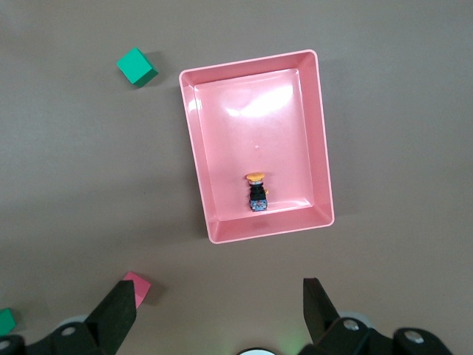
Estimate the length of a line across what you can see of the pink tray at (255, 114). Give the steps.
Physical span ≈ 24.4 cm
Edges: (194, 158), (324, 136)
Span in pixels = √((324 − 194)² + (158 − 136)²) = 132 px
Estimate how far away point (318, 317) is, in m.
0.12
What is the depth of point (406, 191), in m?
0.63
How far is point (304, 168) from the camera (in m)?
0.62
